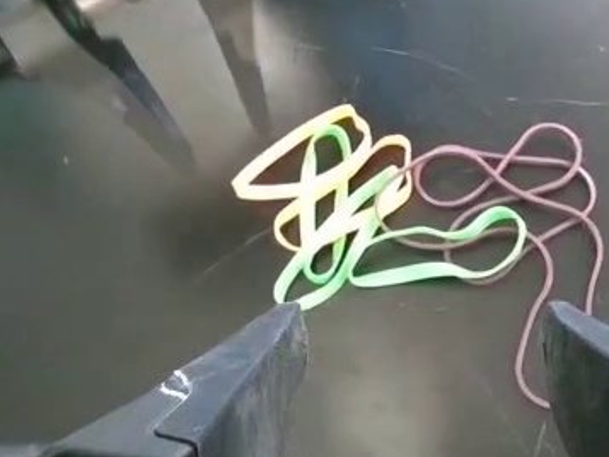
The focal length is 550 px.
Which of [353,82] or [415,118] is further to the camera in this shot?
[353,82]

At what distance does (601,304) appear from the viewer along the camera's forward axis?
0.20 metres

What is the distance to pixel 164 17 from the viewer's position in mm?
370

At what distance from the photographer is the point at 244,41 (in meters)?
0.24

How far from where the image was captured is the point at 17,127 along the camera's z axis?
367 millimetres

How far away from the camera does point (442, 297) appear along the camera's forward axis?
222 millimetres

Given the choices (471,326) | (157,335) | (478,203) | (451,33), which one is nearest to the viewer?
(471,326)

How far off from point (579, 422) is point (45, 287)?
27.5 centimetres

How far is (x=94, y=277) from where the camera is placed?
29.0 cm

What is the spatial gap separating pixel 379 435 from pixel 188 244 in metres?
0.13

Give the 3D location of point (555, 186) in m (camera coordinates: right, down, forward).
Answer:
(0.105, -0.018, 0.223)

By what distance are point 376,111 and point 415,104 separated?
0.78 inches

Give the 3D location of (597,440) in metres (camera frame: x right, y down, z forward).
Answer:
(0.044, 0.032, 0.078)

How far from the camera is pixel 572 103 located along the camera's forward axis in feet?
0.79

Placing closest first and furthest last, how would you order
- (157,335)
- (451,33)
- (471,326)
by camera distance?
1. (471,326)
2. (157,335)
3. (451,33)

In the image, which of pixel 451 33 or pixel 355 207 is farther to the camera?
pixel 451 33

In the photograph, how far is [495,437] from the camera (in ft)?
0.63

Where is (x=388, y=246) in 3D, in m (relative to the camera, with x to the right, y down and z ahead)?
(0.037, 0.008, 0.241)

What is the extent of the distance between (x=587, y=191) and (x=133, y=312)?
21.0 cm

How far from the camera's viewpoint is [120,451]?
0.06 m

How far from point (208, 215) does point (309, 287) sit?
2.72 inches

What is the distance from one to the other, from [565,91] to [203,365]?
0.750 feet
